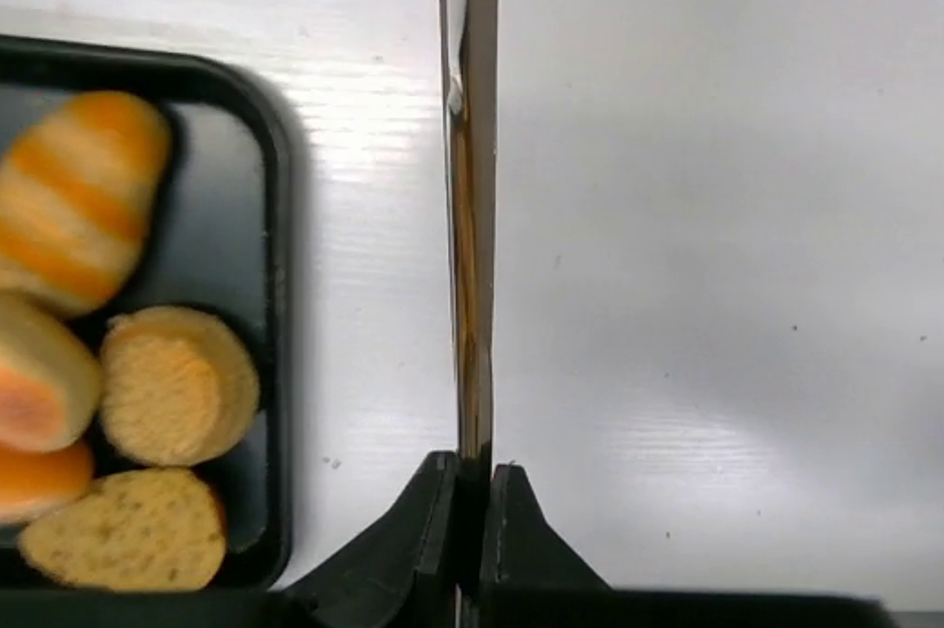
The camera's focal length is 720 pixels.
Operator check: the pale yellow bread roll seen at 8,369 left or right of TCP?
left
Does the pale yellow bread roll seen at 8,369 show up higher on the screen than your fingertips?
yes
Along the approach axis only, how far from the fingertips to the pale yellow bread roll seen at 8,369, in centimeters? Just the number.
7.8
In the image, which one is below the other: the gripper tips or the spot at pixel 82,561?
the spot at pixel 82,561
